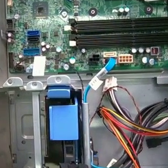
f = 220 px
[INFO] the spot at (70, 24) range from camera: 29.6 cm
[INFO] the spot at (133, 88) range from camera: 31.6 cm
[INFO] the spot at (145, 165) range from camera: 32.4 cm
